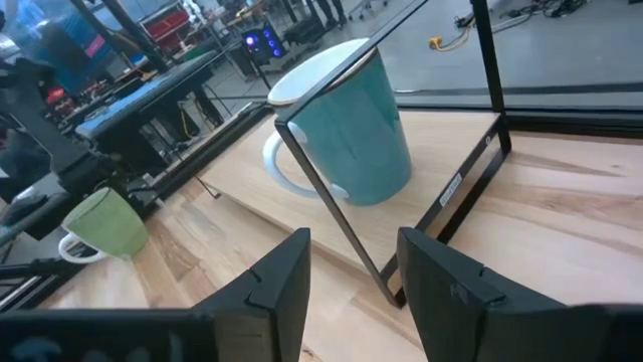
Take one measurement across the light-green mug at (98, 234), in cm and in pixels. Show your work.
True size ≈ 10.0 cm
Opposite edges: (77, 206), (114, 256)
Apparent size = √((114 - 77)² + (256 - 206)²) = 62 px
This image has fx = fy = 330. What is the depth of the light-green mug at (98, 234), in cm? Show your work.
Distance from the camera = focal length · true size / apparent size = 330 · 10.0 / 62 = 53.2 cm
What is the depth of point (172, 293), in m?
0.42
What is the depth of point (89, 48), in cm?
84.9
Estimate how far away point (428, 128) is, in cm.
34.6
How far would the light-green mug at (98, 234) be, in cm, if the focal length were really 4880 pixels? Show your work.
Distance from the camera = focal length · true size / apparent size = 4880 · 10.0 / 62 = 787.1 cm
